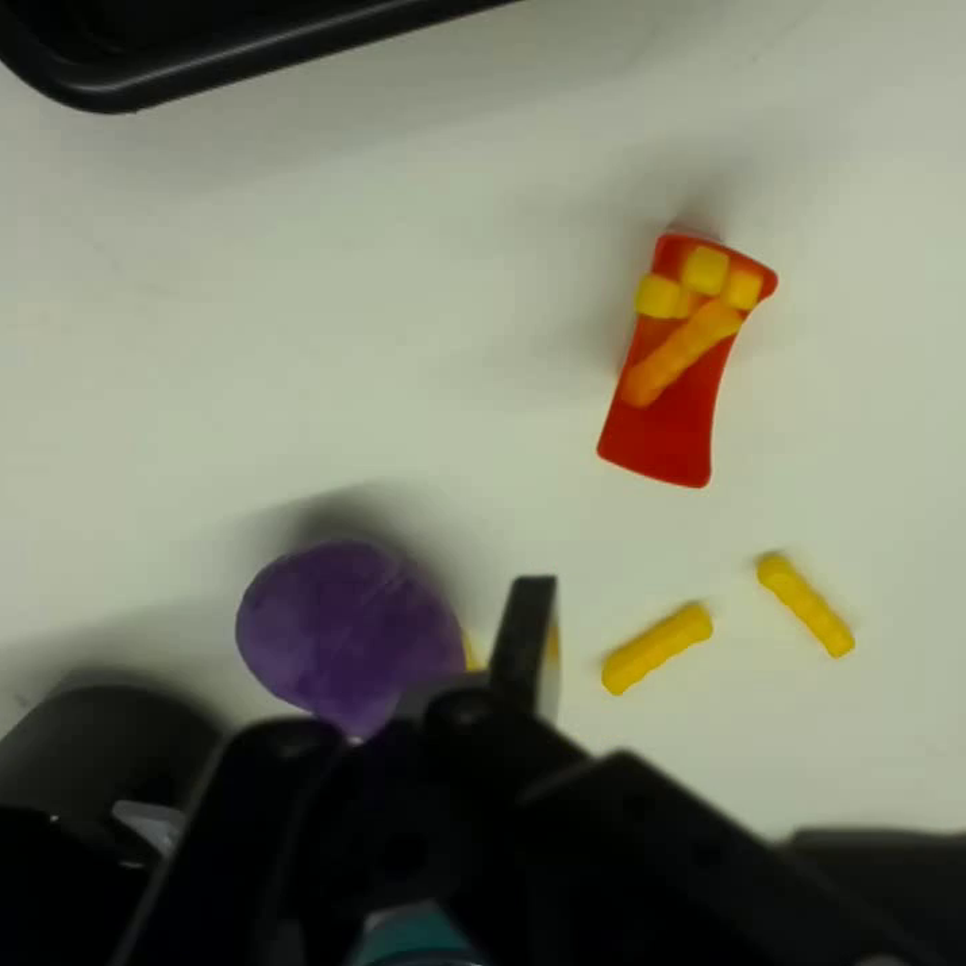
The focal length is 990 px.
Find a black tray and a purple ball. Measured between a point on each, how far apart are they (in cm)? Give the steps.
Black tray: pixel (115, 56), depth ~ 31.0 cm
Purple ball: pixel (349, 630), depth ~ 35.0 cm
Gap in the image plane ~ 19.5 cm
Depth gap = 35.0 - 31.0 = 4.0 cm
Straight-line distance = sqrt(gap in the image plane**2 + depth gap**2) = sqrt(19.5**2 + 4.0**2) = 19.9 cm
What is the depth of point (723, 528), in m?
0.398
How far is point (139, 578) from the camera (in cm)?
40.4
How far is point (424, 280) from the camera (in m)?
0.355
